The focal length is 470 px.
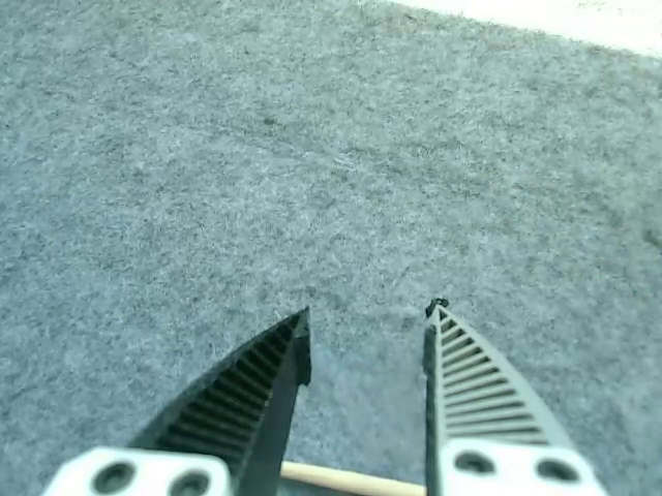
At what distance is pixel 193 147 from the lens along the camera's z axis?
0.705ft

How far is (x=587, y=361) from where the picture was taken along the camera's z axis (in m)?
0.159

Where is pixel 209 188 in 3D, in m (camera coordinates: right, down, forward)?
(-0.053, -0.026, 0.204)

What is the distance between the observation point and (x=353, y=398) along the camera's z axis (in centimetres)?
16.1

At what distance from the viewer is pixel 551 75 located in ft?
0.697

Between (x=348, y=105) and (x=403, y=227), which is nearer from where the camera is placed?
(x=403, y=227)

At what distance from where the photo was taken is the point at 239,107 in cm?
22.2

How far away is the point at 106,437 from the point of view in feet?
0.539

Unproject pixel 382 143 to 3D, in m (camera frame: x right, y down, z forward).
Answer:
(0.023, -0.046, 0.205)

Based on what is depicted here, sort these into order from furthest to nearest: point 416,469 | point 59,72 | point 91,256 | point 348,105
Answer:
point 59,72
point 348,105
point 91,256
point 416,469

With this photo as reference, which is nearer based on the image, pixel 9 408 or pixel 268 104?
pixel 9 408

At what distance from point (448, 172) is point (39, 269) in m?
0.175

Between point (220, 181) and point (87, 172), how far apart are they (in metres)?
0.064

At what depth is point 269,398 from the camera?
0.098 m

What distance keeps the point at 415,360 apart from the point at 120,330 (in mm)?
112

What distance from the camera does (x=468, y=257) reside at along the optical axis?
17.9cm

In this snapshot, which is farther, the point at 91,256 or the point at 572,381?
the point at 91,256

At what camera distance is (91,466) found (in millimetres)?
72

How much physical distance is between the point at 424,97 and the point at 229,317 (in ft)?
0.428

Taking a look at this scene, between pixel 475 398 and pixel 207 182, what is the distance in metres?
0.152

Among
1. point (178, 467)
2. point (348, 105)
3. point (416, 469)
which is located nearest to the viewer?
point (178, 467)

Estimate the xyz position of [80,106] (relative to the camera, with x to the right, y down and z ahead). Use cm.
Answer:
(-12.4, -7.0, 23.2)

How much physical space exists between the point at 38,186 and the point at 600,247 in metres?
0.239
